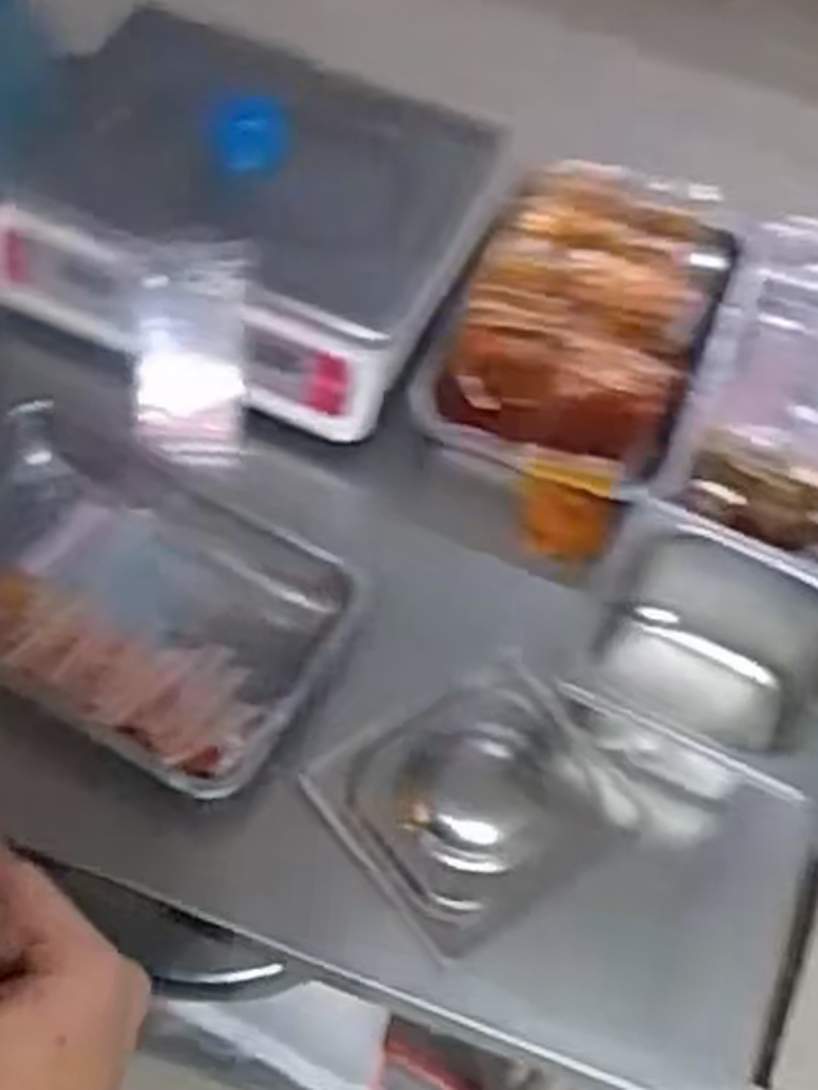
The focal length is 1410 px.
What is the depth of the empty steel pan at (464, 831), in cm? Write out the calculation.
Opposite edges: (334, 836), (551, 694)
Physical size ~ 17.0 cm
Size in the image = sqrt((551 - 334)**2 + (836 - 694)**2) = 259 px
Distance = focal length * physical size / size in the image = 1410 * 17.0 / 259 = 92.5 cm
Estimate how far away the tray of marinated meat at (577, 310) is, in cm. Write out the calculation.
Opposite edges: (621, 170), (511, 468)
Physical size ~ 24.1 cm
Size in the image = sqrt((621 - 511)**2 + (468 - 170)**2) = 318 px
Distance = focal length * physical size / size in the image = 1410 * 24.1 / 318 = 106.9 cm
